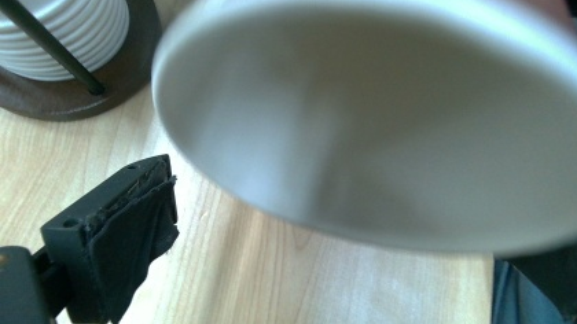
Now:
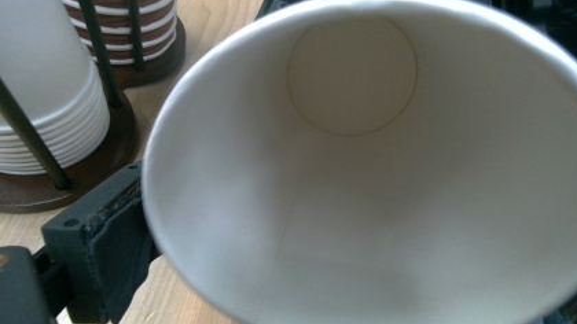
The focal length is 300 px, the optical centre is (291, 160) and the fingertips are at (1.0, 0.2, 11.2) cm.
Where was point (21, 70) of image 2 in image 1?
out of view
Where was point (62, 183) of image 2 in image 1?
[95, 87]
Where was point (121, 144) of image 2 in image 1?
[146, 40]
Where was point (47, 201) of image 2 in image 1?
[85, 107]
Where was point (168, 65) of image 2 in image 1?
out of view
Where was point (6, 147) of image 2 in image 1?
[18, 48]
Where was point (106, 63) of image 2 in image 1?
out of view
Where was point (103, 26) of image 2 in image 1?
out of view
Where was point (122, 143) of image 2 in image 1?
[147, 39]
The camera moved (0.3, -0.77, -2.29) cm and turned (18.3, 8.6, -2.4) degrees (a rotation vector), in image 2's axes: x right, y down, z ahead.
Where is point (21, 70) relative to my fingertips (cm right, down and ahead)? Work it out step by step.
Same point in image 1: out of view, so can't triangulate
Depth ≈ 12.3 cm
Right of the camera = (x - centre x) × depth / focal length = (21 - 291) × 12.3 / 300 = -11.1 cm
Down from the camera = (y - centre y) × depth / focal length = (70 - 160) × 12.3 / 300 = -3.7 cm
Offset = (right, down, depth) - fingertips = (-11.1, -3.7, 12.3) - (1.0, 0.2, 11.2) = (-12.1, -3.9, 1.1) cm
Between the fingers? no
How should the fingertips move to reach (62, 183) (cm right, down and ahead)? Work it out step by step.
Same point in image 1: (95, 87)
Lens distortion: small
With the camera's turn undone = (95, 87) rotated by (-18.3, -8.6, 2.4) degrees = (33, 172)
Shift in x = 33 - 62 = -29 px
Pixels from centre = 33 - 291 = -258 px
Depth = (focal length × move right - pixels from centre × move ahead) / shift = (300 × 0.3 - (-258) × (-2.29)) / (-29) = (90 - 590.82) / (-29) = -500.82 / (-29) = 17.3 cm
Right of the camera ≈ -13.4 cm
Down from the camera ≈ 1.3 cm
Offset = (right, down, depth) - fingertips = (-13.4, 1.3, 17.3) - (1.0, 0.2, 11.2) = (-14.4, 1.1, 6.1) cm
Between the fingers? no
